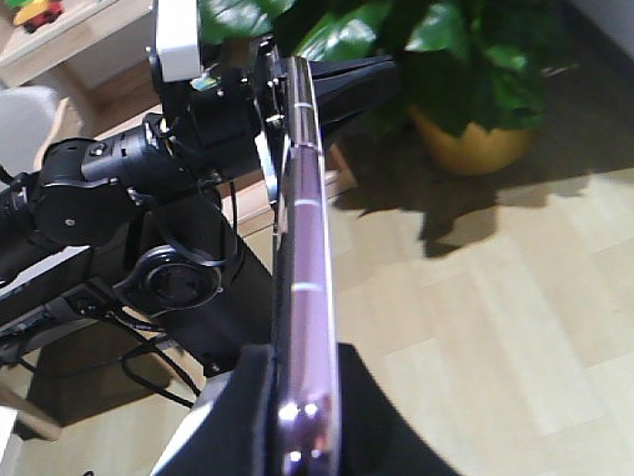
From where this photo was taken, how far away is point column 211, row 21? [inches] ~47.3 inches
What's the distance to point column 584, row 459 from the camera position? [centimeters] ~110.5 centimeters
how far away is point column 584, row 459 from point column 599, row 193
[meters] ~0.645 meters
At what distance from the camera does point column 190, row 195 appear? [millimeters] ~409 millimeters
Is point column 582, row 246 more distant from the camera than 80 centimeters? Yes
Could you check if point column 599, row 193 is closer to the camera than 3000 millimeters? Yes
